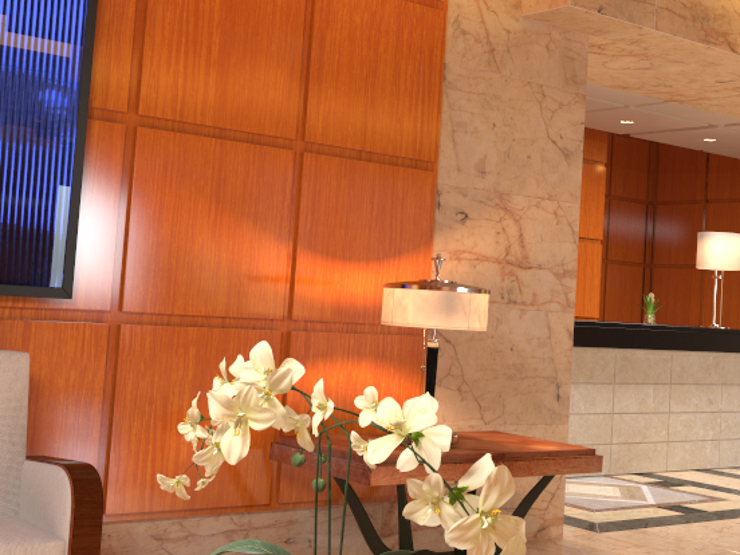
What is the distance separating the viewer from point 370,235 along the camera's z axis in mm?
5555

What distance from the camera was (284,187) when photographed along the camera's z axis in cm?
528

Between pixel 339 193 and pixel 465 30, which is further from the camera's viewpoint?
pixel 465 30

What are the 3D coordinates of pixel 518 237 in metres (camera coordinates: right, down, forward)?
(0.77, -0.21, 6.17)

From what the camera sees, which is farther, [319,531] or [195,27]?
[319,531]

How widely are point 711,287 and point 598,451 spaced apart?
19.5 feet

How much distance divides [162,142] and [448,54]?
1652 mm

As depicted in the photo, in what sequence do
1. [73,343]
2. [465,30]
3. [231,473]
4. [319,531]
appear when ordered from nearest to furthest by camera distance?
[73,343] < [231,473] < [319,531] < [465,30]

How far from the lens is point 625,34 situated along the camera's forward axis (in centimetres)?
637

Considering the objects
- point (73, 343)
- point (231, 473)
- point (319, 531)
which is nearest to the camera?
point (73, 343)

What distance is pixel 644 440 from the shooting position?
30.0 ft

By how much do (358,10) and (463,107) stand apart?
789 mm

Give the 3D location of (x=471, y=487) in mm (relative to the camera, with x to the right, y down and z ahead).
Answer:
(170, 349, 1996)

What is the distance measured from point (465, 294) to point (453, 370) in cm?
115

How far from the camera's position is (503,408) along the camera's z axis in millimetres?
6128

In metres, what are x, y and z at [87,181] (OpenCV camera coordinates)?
(-1.11, -0.38, 4.75)

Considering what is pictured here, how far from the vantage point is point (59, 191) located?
463 cm

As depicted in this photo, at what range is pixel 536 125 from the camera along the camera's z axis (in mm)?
6230

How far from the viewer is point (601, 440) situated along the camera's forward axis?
8860 millimetres

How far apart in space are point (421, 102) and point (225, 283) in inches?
53.6

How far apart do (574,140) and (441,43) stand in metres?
1.06

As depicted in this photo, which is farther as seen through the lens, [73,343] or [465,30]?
[465,30]

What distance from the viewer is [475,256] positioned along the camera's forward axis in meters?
6.00
